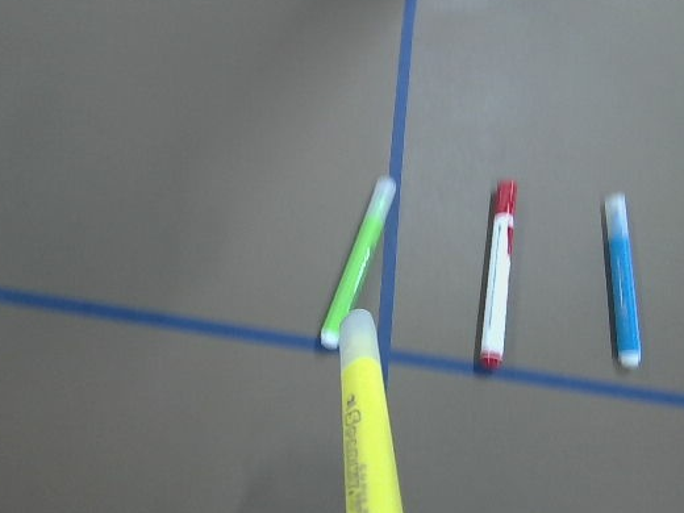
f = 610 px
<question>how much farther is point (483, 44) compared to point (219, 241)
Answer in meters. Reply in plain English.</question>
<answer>0.100 m, approximately.</answer>
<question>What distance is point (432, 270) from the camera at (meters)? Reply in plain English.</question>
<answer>It's about 0.458 m away.</answer>
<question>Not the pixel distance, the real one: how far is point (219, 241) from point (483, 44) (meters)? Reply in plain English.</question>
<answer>Estimated: 0.292 m.</answer>
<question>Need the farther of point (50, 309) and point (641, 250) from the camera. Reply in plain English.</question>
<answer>The farther one is point (641, 250).</answer>
